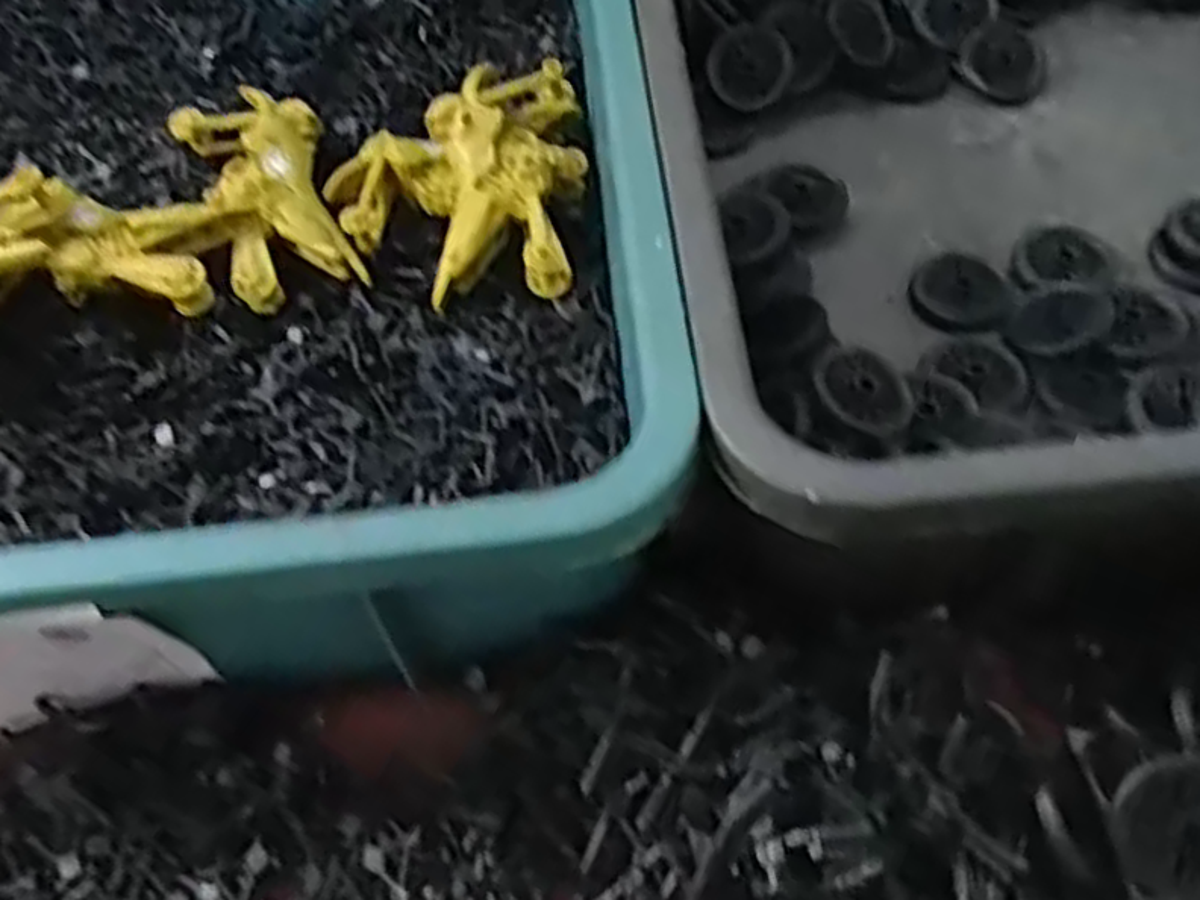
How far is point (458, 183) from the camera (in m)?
0.404
